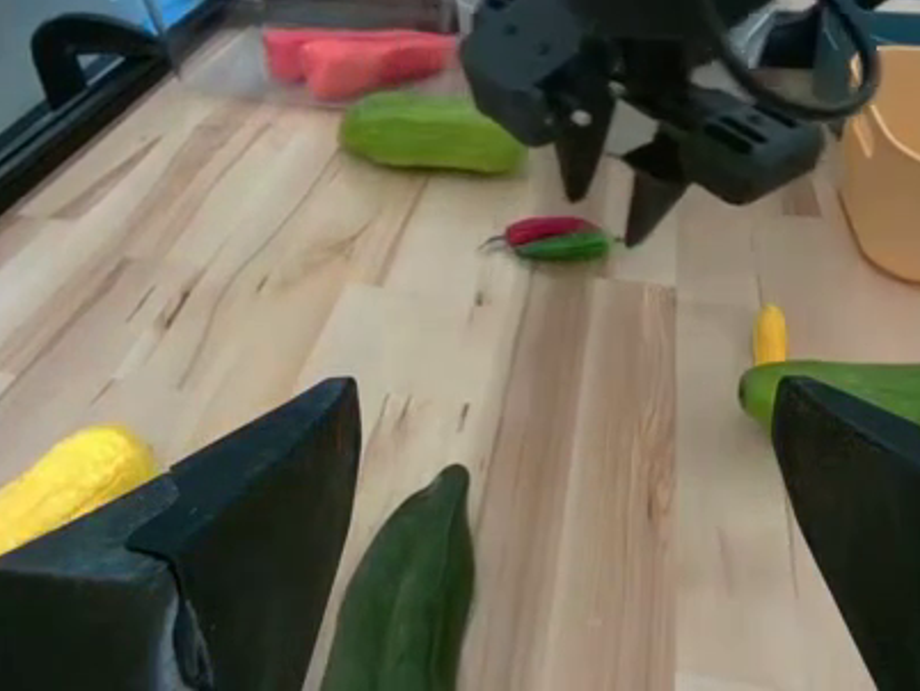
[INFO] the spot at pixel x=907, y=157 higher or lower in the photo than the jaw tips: higher
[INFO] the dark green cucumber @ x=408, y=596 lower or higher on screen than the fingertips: lower
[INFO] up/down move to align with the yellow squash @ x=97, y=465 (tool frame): down by 0.096 m
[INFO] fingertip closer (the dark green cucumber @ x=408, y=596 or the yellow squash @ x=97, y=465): the dark green cucumber
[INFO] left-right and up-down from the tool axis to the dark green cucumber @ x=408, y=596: left by 0.040 m, down by 0.121 m
